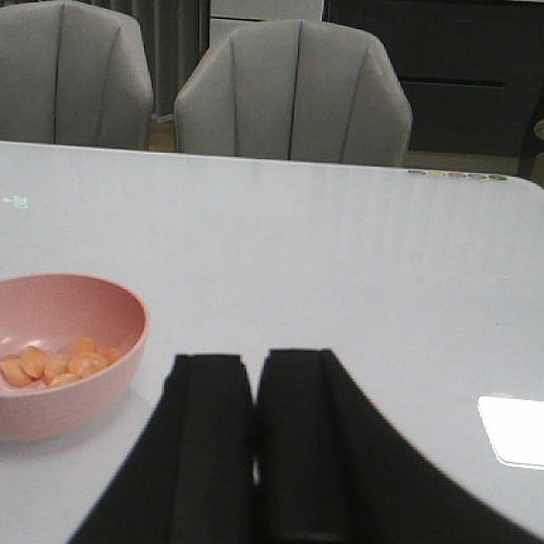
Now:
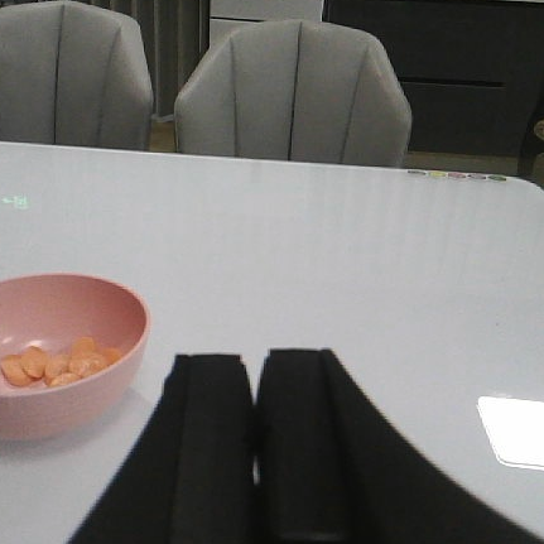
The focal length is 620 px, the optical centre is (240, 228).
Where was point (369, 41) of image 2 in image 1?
[369, 40]
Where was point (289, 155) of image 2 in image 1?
[289, 155]
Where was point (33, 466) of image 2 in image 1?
[32, 466]
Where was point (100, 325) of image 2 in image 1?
[99, 324]
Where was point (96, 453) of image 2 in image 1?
[95, 454]
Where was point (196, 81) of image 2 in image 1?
[196, 80]
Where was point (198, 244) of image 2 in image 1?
[198, 243]
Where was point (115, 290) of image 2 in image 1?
[114, 290]
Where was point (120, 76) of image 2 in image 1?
[120, 75]
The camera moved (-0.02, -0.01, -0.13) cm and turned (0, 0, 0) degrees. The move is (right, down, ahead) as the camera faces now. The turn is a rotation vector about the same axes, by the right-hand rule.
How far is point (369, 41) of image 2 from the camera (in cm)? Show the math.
Match in image 1: (369, 40)
Lens distortion: small
Without the rotation = (369, 40) rotated by (0, 0, 0) degrees = (369, 40)
Shift in y = 40 − 41 = -1 px, too small to triangulate
Depth ≈ 128.1 cm
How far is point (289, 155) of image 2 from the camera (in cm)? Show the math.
Match in image 1: (289, 155)
Lens distortion: small
Without the rotation = (289, 155) rotated by (0, 0, 0) degrees = (289, 155)
Shift in x = 289 − 289 = 0 px, too small to triangulate
Depth ≈ 134.2 cm
